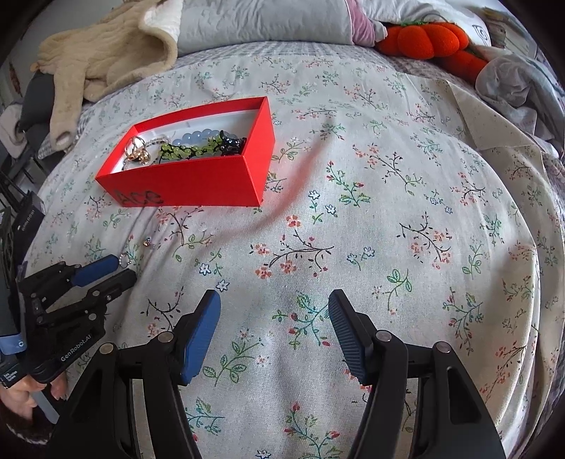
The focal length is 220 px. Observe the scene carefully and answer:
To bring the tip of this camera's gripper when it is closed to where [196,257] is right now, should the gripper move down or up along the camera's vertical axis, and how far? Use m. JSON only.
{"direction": "up", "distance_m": 0.022}

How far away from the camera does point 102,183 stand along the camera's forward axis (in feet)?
0.560

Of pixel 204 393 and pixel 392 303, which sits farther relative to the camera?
pixel 392 303

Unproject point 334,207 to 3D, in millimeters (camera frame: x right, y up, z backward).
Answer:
(48, 25, -172)

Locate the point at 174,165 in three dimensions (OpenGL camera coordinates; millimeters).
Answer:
(-76, 55, -143)

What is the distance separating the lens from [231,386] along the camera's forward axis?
0.364 feet

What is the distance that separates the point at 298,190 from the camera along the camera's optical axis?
178mm

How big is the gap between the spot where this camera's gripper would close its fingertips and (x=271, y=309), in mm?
16

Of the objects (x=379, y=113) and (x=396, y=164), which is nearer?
(x=396, y=164)

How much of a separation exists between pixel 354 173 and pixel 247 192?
0.103m

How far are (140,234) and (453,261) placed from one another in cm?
28.9

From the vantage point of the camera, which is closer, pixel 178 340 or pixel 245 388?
pixel 178 340

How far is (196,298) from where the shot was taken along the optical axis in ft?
0.478

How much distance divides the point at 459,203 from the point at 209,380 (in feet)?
0.865

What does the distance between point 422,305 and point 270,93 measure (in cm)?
38.5

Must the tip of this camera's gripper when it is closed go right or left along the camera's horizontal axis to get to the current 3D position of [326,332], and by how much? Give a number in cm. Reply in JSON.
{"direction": "right", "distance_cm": 3.1}

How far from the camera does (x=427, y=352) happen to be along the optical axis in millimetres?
63

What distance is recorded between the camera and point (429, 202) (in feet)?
0.541

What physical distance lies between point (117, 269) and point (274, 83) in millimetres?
384

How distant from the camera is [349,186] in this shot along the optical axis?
0.182 m

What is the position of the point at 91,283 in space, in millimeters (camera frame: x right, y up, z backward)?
(-194, -47, -163)

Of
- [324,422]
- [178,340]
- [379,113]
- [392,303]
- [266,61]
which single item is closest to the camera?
[178,340]

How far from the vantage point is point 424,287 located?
5.14 inches

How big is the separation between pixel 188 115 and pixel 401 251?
24.4cm

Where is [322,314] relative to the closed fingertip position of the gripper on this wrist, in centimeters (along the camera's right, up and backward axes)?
(2.9, -1.3, -0.5)

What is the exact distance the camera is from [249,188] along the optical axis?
0.160m

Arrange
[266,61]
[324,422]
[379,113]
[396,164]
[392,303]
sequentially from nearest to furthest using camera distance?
[324,422]
[392,303]
[396,164]
[379,113]
[266,61]
